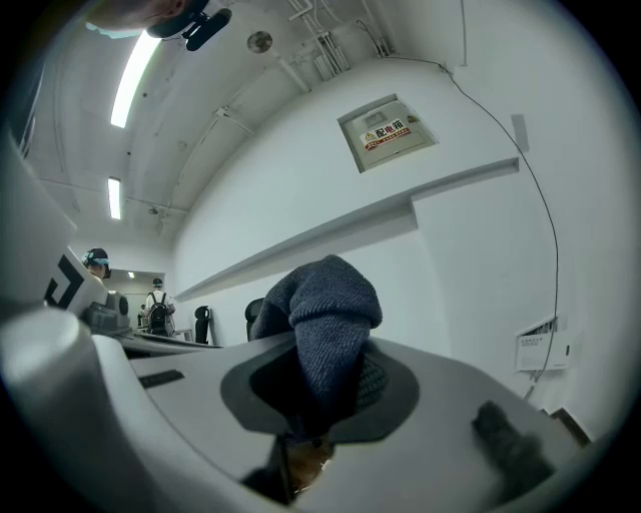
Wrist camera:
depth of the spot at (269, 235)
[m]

The spot at (269, 235) sits about 1.042 m away.

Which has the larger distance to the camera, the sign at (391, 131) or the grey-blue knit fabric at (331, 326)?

The sign, it's more distant.

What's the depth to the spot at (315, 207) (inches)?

Roughly 34.0 in from the viewpoint.

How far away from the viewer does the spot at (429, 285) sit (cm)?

Maybe 66.6 cm.

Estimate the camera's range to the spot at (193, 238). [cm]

It's 208.5 cm away.

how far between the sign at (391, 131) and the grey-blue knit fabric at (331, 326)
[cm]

It comes to 110.4 cm.

